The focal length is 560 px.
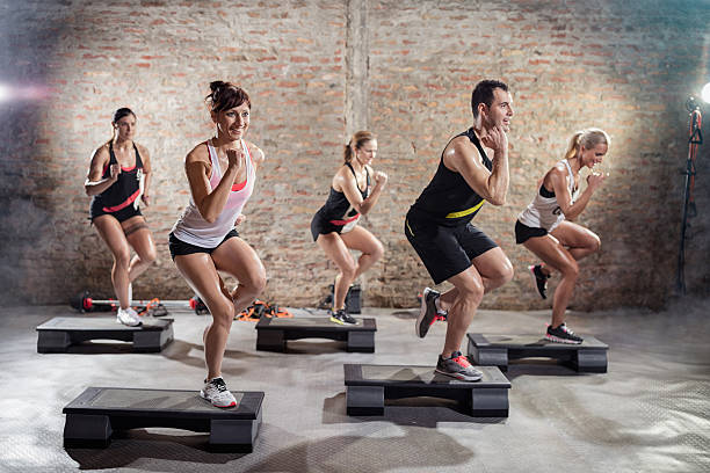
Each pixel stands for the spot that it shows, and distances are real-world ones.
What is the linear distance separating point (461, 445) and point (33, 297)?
18.2 feet

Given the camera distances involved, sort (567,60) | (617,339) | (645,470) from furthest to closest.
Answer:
(567,60) > (617,339) > (645,470)

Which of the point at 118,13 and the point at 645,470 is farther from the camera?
the point at 118,13

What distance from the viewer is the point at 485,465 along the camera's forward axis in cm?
274

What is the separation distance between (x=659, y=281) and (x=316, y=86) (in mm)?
4648

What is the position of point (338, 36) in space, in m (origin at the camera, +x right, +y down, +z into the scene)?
(-0.19, -2.28, 6.36)

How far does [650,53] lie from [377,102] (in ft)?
10.5

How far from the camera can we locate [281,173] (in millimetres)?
6480

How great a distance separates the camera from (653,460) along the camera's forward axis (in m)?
2.83

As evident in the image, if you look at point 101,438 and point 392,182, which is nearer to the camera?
point 101,438

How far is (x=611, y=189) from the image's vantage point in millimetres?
6551

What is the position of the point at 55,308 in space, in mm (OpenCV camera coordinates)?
(-3371, 815, 6281)

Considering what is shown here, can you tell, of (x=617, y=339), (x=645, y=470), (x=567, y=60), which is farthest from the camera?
(x=567, y=60)

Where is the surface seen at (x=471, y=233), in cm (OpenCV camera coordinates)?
(75, -2, 361)

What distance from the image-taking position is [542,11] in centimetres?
639

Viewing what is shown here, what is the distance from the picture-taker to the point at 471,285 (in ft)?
11.0

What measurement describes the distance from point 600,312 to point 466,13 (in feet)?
12.5

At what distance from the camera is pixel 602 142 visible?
4.29 meters

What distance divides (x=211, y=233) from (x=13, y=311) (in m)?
4.43

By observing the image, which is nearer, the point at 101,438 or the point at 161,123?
the point at 101,438

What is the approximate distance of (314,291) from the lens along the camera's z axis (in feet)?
21.6

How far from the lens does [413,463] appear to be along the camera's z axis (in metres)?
2.74

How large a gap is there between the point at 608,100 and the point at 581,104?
12.4 inches
